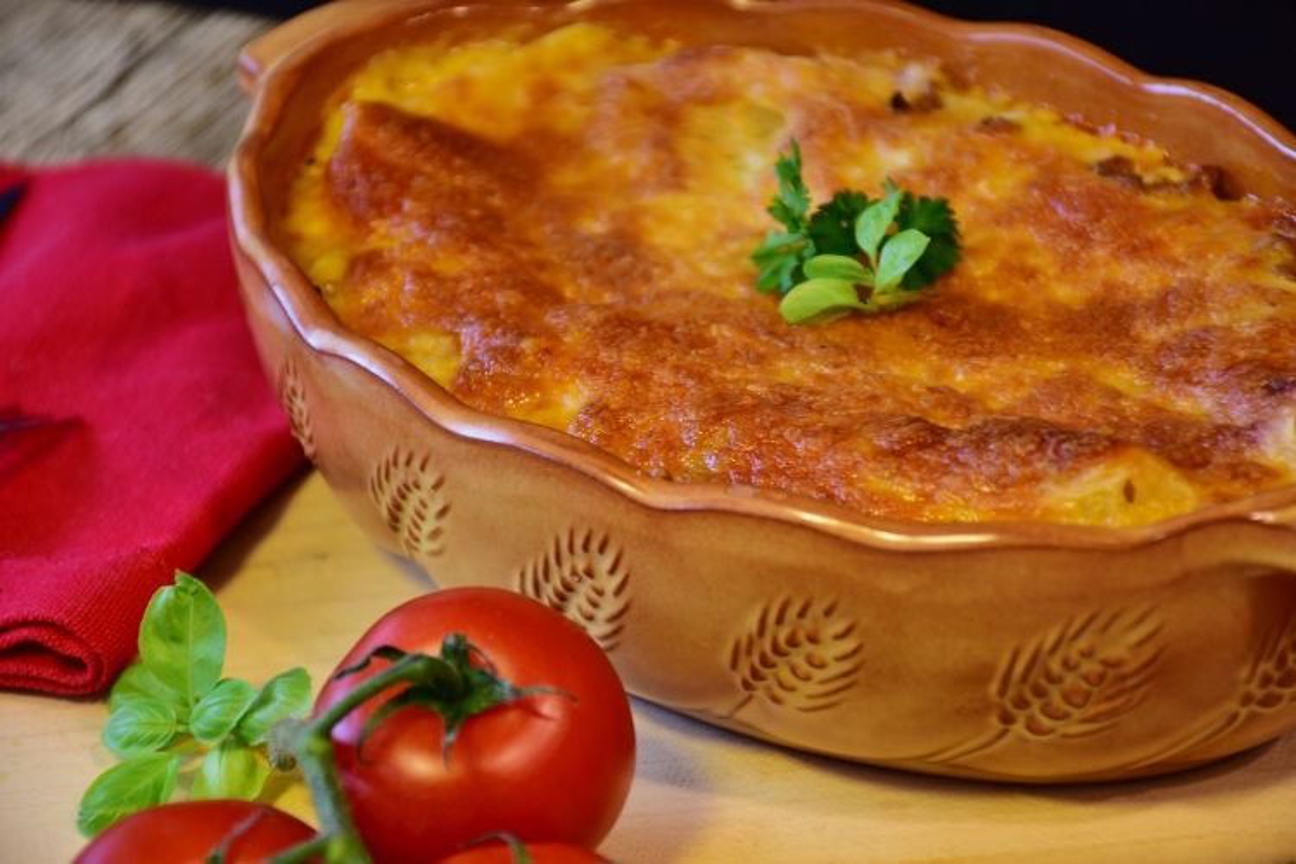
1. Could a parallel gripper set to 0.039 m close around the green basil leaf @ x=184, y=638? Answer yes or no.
Yes
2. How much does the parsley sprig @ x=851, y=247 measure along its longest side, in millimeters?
Around 48 mm
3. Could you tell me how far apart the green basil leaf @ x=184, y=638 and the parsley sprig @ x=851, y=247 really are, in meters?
Around 0.181 m
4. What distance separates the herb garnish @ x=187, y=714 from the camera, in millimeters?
Around 568 mm
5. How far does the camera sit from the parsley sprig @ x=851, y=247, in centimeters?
Around 62.0 cm
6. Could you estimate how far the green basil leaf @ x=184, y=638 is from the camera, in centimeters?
Around 56.2 cm
